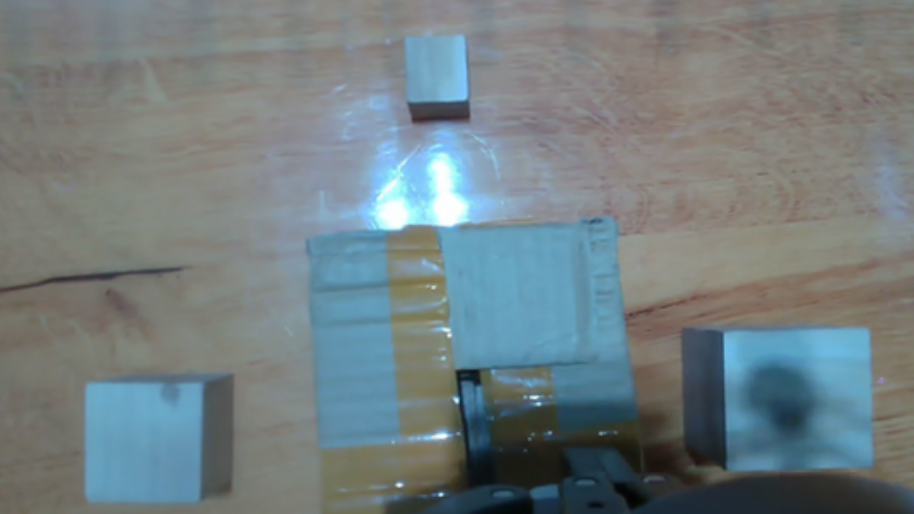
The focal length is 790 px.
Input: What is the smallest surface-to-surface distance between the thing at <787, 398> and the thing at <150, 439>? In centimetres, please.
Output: 20.9 centimetres
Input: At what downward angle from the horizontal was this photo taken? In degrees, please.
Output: 86 degrees
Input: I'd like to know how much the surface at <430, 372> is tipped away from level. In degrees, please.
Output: 1 degree
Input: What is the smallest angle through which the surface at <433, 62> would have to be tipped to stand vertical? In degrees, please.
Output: 90 degrees
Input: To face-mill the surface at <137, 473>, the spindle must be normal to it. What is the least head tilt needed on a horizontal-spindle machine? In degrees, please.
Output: 89 degrees
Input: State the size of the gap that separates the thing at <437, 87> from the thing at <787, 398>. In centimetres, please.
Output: 14.1 centimetres
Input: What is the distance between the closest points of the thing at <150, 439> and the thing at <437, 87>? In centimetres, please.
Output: 14.7 centimetres
